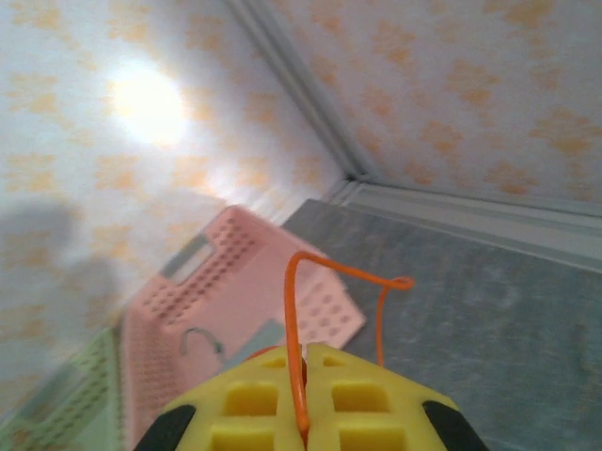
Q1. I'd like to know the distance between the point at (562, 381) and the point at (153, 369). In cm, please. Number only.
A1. 37.7

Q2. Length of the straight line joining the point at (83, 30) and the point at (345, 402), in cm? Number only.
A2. 53.1

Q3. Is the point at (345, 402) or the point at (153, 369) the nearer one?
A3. point at (345, 402)

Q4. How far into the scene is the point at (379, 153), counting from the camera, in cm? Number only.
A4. 56.6

